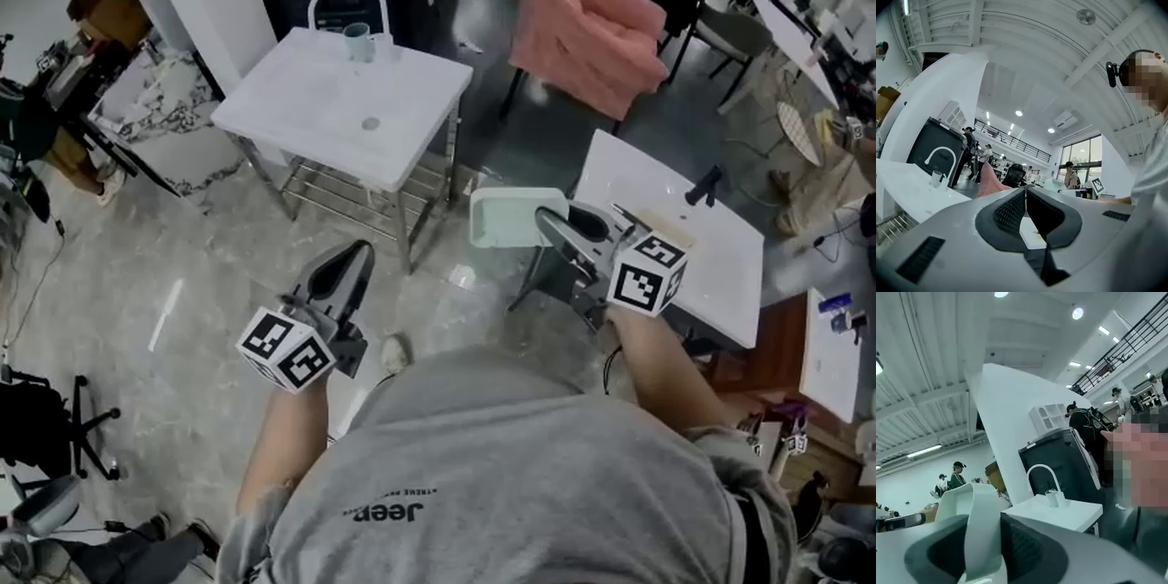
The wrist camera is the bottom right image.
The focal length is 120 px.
<question>the depth at the sink at (x=1058, y=510)?
[A] 0.7 m [B] 0.4 m</question>
<answer>A</answer>
<question>Can you estimate how far the point at (x=904, y=460) is from the point at (x=909, y=488)?
[A] 1.1 m [B] 1.9 m</question>
<answer>A</answer>
<question>Is the gap between the camera and the point at (x=1014, y=470) smaller than 2 m?
[A] Yes [B] No</question>
<answer>A</answer>
<question>Identify the one closer to the camera: the point at (x=958, y=386) or the point at (x=909, y=488).
[A] the point at (x=958, y=386) [B] the point at (x=909, y=488)</question>
<answer>A</answer>
<question>I want to know how far the point at (x=1054, y=398) is from the camera.
[A] 13.5 m [B] 27.5 m [C] 6.7 m [D] 3.3 m</question>
<answer>D</answer>
<question>The point at (x=998, y=359) is less than 2 m from camera, true?
[A] No [B] Yes</question>
<answer>A</answer>
<question>What is the distance between the camera and the point at (x=904, y=460)?
[A] 2.8 m [B] 4.0 m [C] 5.9 m [D] 8.7 m</question>
<answer>A</answer>
